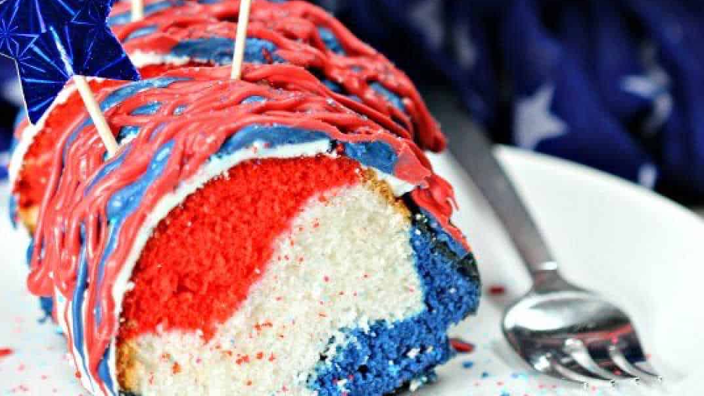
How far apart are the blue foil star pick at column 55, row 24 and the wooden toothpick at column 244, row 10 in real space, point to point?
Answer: The blue foil star pick at column 55, row 24 and the wooden toothpick at column 244, row 10 are 4.4 centimeters apart.
